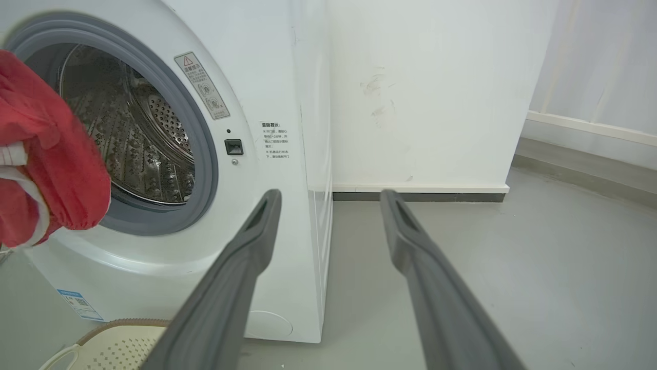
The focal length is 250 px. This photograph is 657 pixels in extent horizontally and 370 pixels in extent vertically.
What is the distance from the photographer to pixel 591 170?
1053 millimetres

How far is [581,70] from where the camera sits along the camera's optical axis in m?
1.099

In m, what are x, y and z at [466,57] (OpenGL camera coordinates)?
(0.423, 0.375, -0.756)

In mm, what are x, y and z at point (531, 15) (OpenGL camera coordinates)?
(575, 466, -679)

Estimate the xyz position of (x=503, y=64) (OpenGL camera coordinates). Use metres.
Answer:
(0.538, 0.356, -0.751)

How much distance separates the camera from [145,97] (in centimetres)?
70.8

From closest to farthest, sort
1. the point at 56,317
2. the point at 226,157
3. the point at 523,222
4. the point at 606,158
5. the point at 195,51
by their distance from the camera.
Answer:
the point at 195,51
the point at 226,157
the point at 56,317
the point at 523,222
the point at 606,158

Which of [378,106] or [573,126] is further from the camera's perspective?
[573,126]

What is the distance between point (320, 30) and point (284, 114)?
9.76 inches

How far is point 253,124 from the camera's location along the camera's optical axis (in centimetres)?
30.7

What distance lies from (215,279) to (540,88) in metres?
1.654

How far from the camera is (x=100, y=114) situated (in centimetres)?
60.5

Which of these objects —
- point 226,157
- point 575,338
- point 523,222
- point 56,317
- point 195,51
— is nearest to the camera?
point 195,51

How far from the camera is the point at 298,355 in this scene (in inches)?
21.81

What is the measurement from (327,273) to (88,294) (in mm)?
568

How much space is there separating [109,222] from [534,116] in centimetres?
175.9

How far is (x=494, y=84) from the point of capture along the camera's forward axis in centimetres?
78.2

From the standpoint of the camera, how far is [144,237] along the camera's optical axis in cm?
45.6

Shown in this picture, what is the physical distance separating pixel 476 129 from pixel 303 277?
0.776 metres

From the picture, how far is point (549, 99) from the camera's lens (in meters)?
1.228

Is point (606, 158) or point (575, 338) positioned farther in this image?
point (606, 158)

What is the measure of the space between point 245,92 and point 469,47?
0.749m

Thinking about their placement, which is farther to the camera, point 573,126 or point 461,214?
point 573,126
